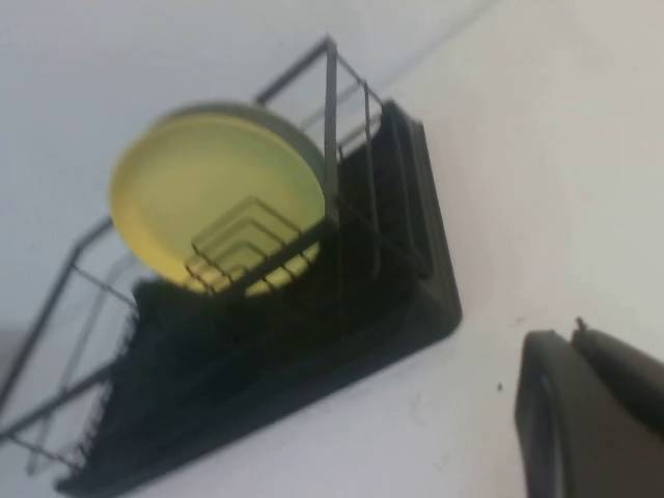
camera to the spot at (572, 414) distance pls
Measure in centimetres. 8.4 centimetres.
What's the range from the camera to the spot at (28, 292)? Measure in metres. 0.993 metres.
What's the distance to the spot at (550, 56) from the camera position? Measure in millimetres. 550 millimetres.
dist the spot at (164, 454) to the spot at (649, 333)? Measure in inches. 15.6 inches.
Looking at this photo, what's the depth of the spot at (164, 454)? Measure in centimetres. 54.3 centimetres.
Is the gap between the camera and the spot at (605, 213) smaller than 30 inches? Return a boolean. True
